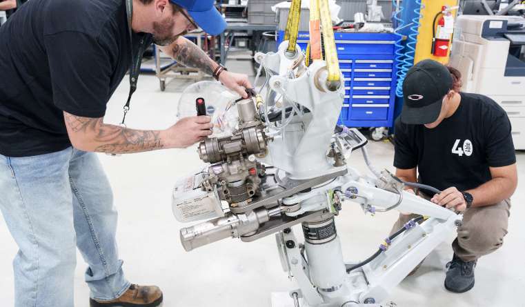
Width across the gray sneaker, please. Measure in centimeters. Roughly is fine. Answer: ~12 centimetres
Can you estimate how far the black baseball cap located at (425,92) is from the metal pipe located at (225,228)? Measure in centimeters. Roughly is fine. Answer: ~93 centimetres
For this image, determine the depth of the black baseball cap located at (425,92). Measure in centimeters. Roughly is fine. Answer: ~232 centimetres
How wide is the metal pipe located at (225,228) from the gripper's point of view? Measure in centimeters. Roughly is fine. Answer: ~7 centimetres
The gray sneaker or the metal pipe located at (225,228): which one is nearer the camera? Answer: The metal pipe
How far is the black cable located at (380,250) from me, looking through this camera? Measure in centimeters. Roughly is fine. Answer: ~240 centimetres
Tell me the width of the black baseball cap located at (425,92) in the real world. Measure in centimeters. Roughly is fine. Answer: ~16 centimetres
